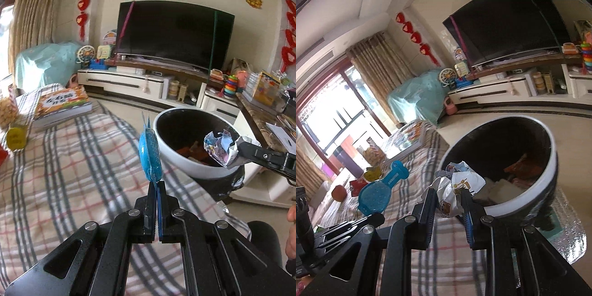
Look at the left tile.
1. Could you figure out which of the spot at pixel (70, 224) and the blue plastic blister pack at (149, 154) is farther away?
The spot at pixel (70, 224).
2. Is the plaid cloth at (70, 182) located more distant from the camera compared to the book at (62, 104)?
No.
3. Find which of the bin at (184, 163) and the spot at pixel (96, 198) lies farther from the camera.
The bin at (184, 163).
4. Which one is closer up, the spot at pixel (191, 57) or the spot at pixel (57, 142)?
The spot at pixel (57, 142).
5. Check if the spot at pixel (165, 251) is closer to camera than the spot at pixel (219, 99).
Yes.
